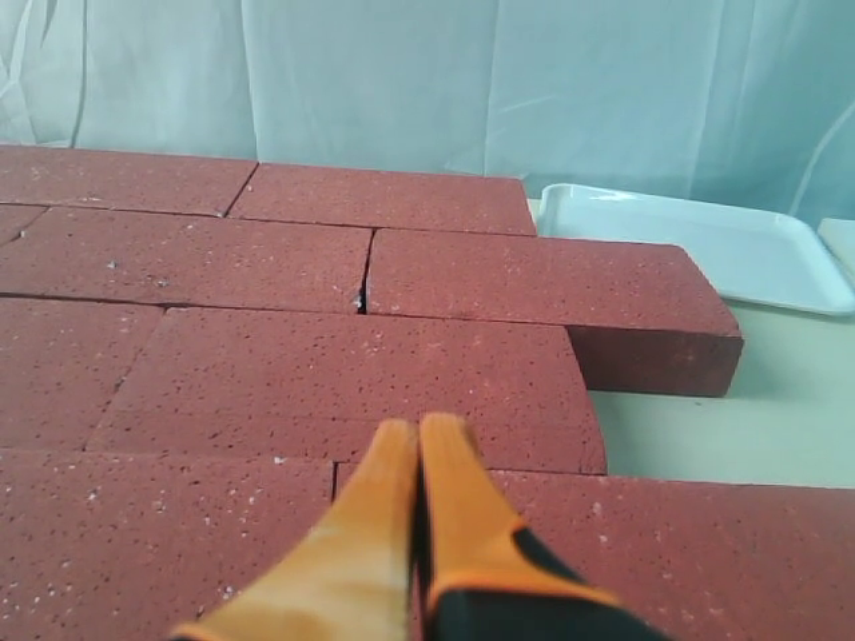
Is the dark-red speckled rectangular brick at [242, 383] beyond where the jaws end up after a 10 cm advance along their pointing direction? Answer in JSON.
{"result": true}
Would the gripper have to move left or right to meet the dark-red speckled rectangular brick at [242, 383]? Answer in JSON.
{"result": "left"}
